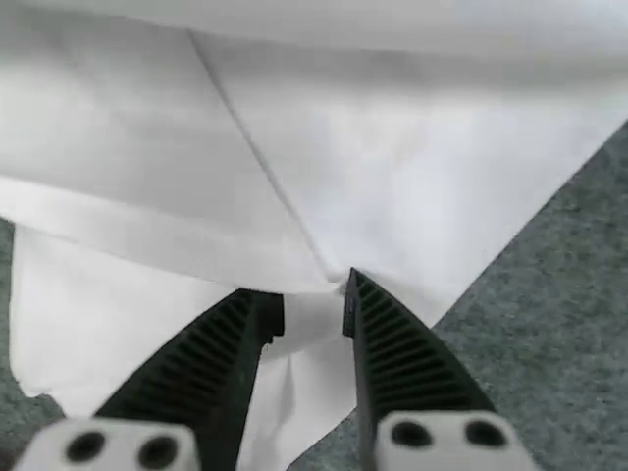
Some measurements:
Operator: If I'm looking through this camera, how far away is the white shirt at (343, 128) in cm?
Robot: ~11.9 centimetres.
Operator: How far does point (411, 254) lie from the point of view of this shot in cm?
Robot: ~13.0 centimetres.
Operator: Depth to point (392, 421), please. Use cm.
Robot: ~7.7 centimetres.
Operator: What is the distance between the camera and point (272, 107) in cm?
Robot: ~11.9 centimetres.
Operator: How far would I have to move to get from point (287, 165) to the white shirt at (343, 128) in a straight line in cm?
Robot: ~1.8 centimetres.
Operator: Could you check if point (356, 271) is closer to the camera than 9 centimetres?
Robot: No.
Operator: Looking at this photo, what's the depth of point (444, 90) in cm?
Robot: ~11.2 centimetres.
